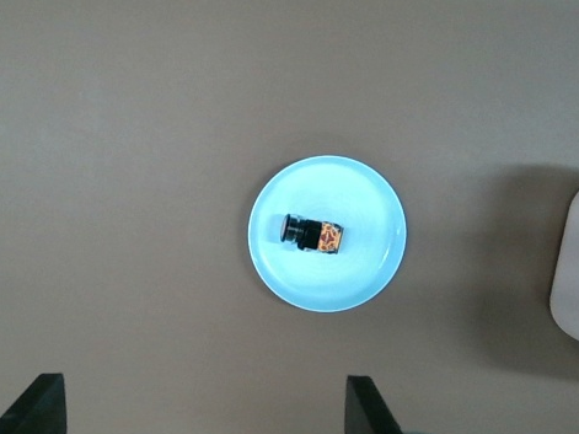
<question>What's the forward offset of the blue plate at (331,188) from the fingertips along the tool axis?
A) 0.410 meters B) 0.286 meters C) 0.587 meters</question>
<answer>A</answer>
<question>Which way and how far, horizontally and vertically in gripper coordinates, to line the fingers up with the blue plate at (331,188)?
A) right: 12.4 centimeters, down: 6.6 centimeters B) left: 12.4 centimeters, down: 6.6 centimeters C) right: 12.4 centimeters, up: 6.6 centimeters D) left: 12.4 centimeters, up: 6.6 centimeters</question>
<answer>C</answer>
